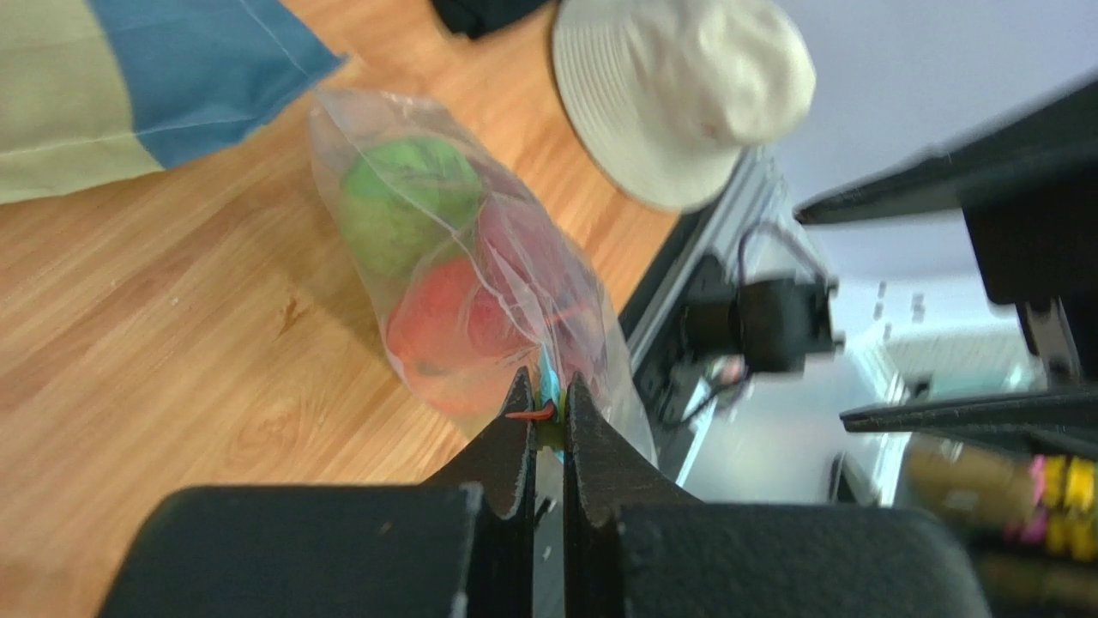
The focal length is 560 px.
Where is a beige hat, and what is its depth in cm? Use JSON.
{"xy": [683, 90], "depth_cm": 47.4}
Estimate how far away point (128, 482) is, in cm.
27.9
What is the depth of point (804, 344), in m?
0.46
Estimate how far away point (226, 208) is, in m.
0.32
